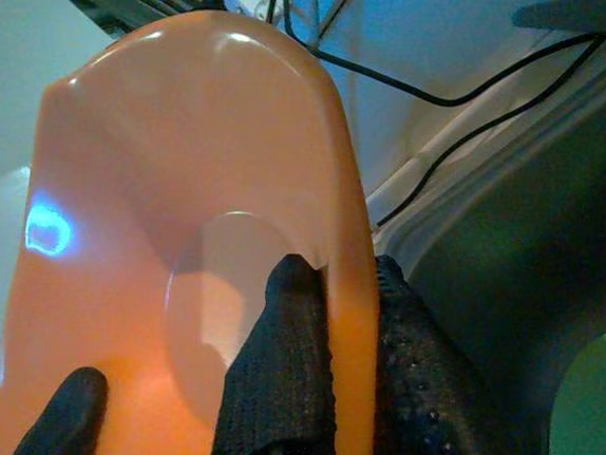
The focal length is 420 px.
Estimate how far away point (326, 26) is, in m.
0.408
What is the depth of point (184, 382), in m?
0.182
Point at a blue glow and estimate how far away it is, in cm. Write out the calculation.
Pixel: (46, 229)
Edges: (25, 224), (70, 238)
Size in the image = sqrt((70 - 25)**2 + (238 - 224)**2) = 47 px
Real size ~ 2.2 cm
Depth = focal length * real size / size in the image = 420 * 2.2 / 47 = 19.7 cm
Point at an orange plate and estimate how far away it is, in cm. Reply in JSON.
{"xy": [131, 145], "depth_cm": 17.6}
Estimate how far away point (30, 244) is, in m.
0.200
